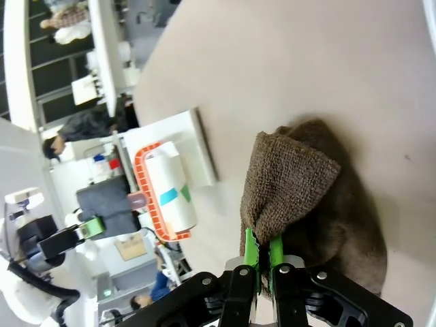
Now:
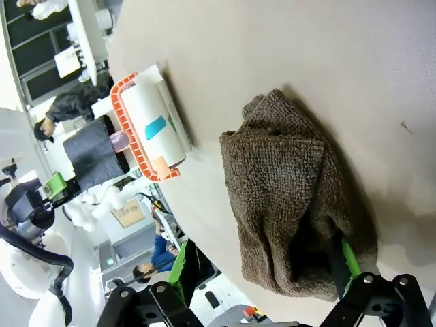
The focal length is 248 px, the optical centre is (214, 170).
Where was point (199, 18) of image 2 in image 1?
[239, 64]
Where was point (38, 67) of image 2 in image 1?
[55, 91]
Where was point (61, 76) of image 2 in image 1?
[76, 104]
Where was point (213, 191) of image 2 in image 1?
[232, 224]
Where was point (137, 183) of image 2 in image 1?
[143, 217]
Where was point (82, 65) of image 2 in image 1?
[98, 95]
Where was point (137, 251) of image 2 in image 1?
[136, 286]
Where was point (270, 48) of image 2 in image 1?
[302, 95]
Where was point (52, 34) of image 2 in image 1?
[71, 60]
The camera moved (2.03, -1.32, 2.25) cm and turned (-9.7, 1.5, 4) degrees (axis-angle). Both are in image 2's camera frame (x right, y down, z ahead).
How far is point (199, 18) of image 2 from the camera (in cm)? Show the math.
Match in image 1: (239, 64)
Lens distortion: too large to triangulate
Estimated depth ≈ 16.6 cm
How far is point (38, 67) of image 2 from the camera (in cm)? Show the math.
Match in image 1: (55, 91)
Lens distortion: too large to triangulate
Estimated depth ≈ 390.2 cm
